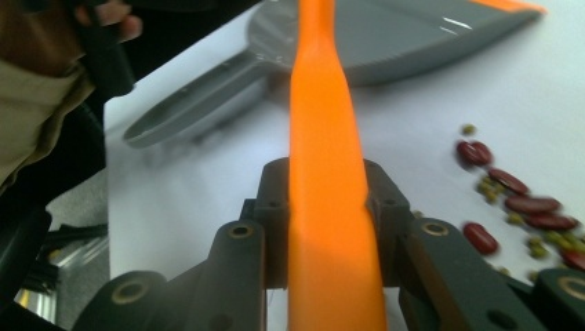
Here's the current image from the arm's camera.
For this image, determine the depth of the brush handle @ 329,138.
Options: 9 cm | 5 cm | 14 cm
9 cm
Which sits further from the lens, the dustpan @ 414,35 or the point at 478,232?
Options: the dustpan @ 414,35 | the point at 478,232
the dustpan @ 414,35
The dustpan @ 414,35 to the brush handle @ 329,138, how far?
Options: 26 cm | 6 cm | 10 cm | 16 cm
16 cm
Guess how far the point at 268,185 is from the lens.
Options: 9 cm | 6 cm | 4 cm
9 cm
